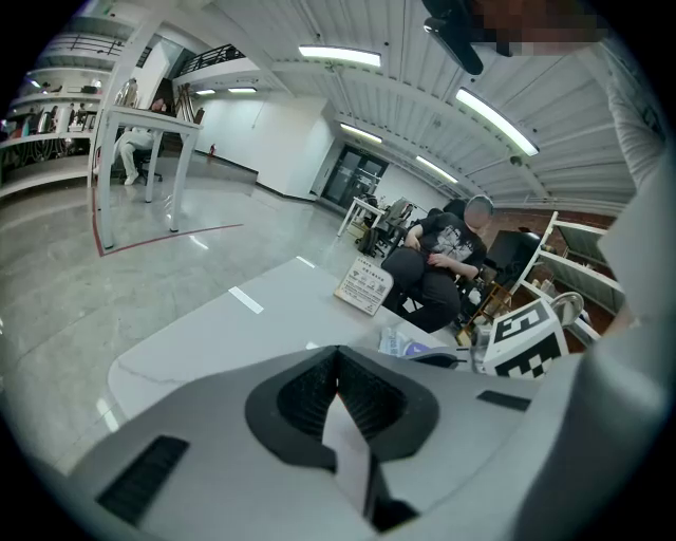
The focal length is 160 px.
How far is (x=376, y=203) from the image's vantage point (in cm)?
264.5

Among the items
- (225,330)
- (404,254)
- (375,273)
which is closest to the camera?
(225,330)

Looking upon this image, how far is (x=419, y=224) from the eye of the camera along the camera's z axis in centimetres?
113.2

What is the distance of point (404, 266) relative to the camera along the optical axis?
2.669 ft

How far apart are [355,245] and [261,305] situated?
8.958ft

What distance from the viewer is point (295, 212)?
2.987 metres

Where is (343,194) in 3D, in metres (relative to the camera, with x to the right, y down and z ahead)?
(0.256, -2.362, 4.741)

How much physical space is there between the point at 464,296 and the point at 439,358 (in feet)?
6.239

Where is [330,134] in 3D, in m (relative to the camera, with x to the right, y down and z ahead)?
(-0.164, -3.940, 3.812)

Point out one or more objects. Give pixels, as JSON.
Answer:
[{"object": "ribbed ceiling", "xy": [407, 100]}]

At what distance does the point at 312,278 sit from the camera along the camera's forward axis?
1.372ft

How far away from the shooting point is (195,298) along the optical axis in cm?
60.5

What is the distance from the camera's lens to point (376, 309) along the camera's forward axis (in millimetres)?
388

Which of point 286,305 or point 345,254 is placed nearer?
point 286,305

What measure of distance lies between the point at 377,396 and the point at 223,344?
0.204 meters

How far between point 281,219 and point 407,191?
13.227 ft

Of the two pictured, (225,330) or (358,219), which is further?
(358,219)

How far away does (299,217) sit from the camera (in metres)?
2.812
